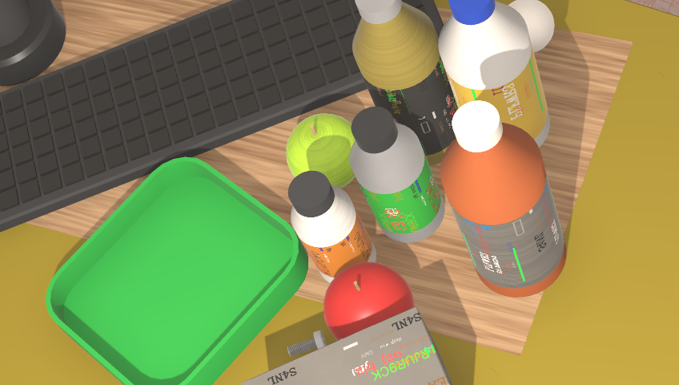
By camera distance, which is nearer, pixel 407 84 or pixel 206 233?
pixel 407 84

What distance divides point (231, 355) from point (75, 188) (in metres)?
0.209

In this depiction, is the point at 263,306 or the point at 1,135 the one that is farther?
the point at 1,135

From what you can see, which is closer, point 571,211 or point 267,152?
point 571,211

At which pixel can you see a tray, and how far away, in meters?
[178, 278], 1.146 meters

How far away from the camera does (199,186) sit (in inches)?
46.59

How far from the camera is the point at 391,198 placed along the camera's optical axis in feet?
3.465

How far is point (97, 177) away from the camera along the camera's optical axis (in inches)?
47.23

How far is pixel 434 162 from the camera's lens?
113.9 centimetres

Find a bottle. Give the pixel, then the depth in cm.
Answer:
(494, 63), 102.5 cm

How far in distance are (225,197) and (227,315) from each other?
103 mm

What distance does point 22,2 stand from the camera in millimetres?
1263

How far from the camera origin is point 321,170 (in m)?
1.113

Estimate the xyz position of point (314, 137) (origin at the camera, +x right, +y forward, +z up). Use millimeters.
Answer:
(-19, 1115, 41)

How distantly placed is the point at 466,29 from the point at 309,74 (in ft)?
0.691

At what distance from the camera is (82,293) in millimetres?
1162

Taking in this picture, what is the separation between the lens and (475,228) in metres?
0.989

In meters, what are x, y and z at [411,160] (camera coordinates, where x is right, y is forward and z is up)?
(0.050, 1.039, 0.023)

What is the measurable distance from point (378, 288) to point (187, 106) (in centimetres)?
26.9
